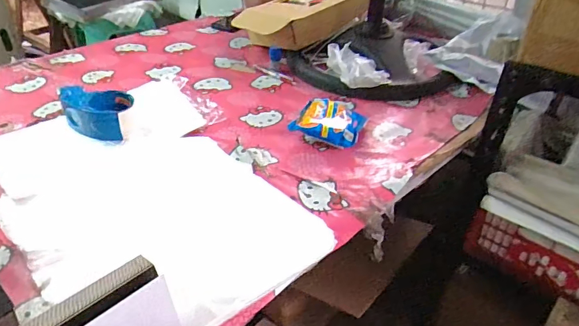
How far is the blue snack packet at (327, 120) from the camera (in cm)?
79.4
